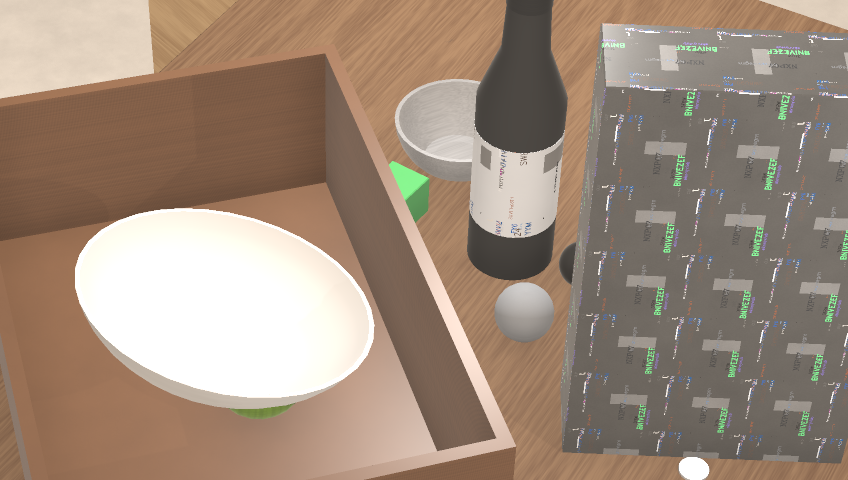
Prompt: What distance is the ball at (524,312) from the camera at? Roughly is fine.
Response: 1.3 metres

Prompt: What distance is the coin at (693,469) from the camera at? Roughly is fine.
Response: 1.2 metres

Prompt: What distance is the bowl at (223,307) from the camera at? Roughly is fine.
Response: 1.2 metres

